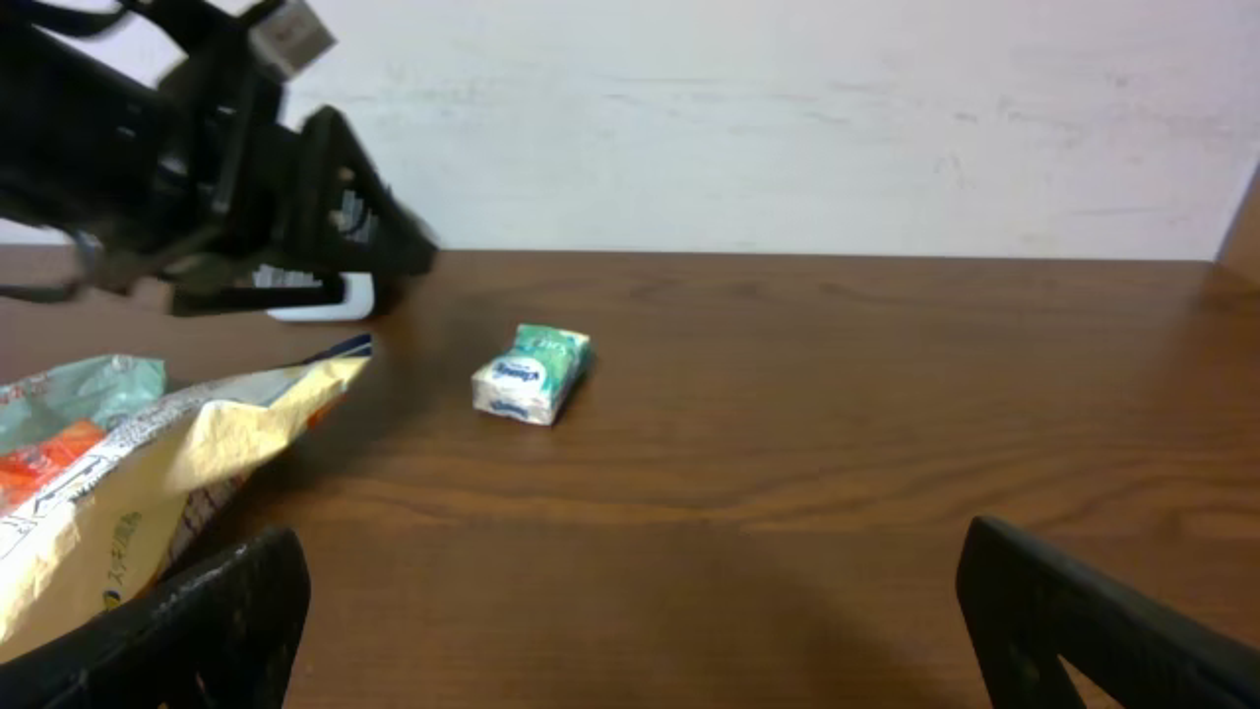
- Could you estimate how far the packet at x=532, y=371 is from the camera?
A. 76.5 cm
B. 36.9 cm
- B
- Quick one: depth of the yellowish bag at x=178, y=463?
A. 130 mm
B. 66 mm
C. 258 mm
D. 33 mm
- C
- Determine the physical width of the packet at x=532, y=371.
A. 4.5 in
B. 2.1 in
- B
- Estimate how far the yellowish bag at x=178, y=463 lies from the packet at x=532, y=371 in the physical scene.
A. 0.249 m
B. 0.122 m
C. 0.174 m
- C
